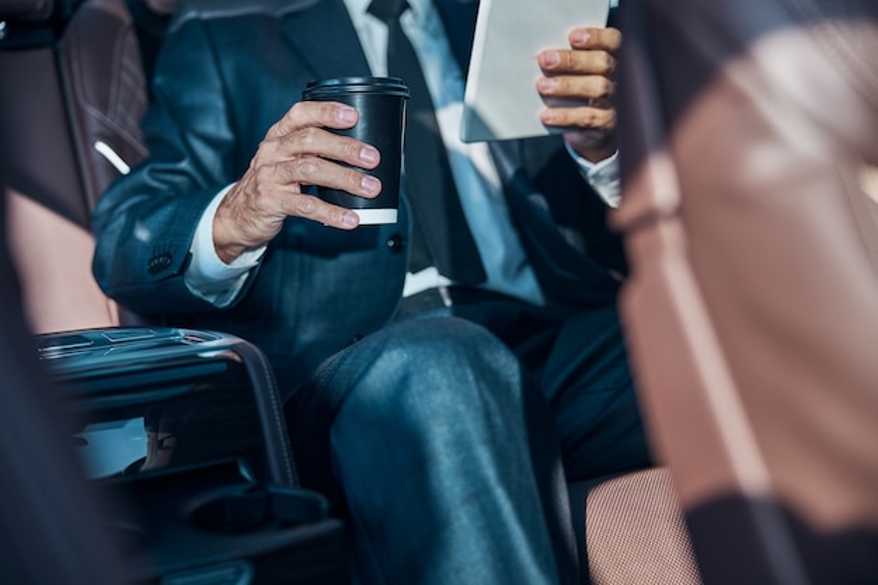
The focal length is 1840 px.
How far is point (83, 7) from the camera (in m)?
2.135
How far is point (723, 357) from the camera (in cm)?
116.6
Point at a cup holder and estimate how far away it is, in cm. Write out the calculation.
Pixel: (253, 508)
Opposite edges: (183, 511), (327, 505)
Span in the image = √((327 − 183)² + (511 − 505)²) = 144 px
Real span ≈ 10.0 cm
Depth = focal length × real span / span in the image = 1840 × 10.0 / 144 = 127.8 cm
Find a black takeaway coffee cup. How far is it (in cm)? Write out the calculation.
Pixel: (370, 132)
Opposite edges: (362, 77), (380, 222)
Span in the image = √((380 − 362)² + (222 − 77)²) = 146 px
Real span ≈ 12.5 cm
Depth = focal length × real span / span in the image = 1840 × 12.5 / 146 = 157.5 cm
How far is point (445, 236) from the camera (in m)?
2.027
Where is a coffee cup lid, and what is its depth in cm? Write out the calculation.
Pixel: (355, 87)
Opposite edges: (305, 89), (407, 86)
Span in the image = √((407 − 305)² + (89 − 86)²) = 102 px
Real span ≈ 8.7 cm
Depth = focal length × real span / span in the image = 1840 × 8.7 / 102 = 156.9 cm
